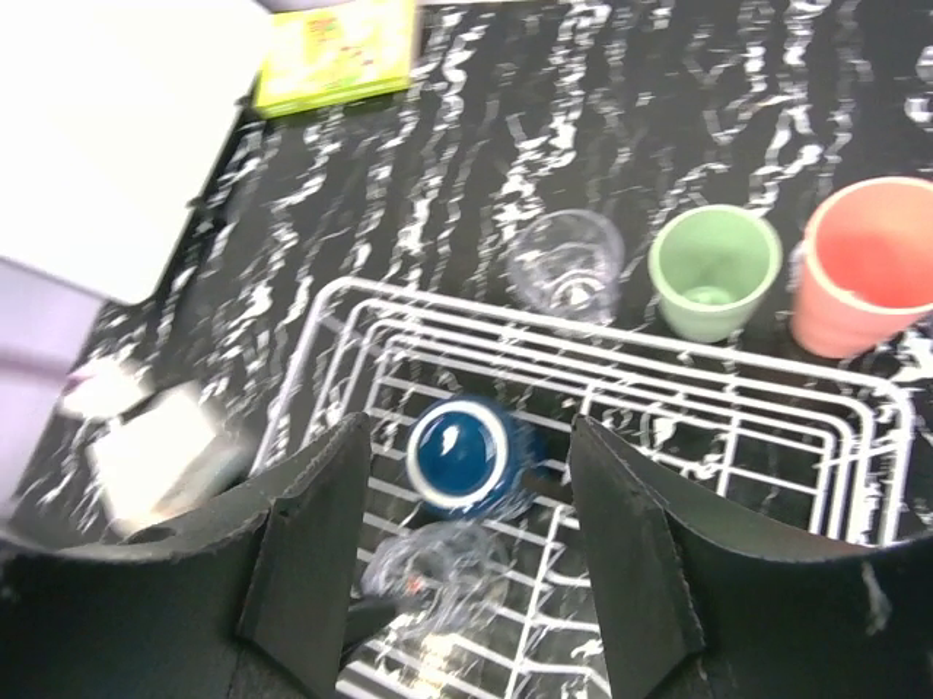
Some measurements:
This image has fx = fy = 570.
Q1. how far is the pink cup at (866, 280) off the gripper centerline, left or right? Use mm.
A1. The TCP must translate sideways to align with the pink cup at (866, 280), by 285 mm right.

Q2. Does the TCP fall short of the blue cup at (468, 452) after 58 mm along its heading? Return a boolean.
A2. true

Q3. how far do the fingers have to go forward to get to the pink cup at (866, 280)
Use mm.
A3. The forward offset of the pink cup at (866, 280) from the gripper's fingertips along the gripper's pointing direction is 220 mm.

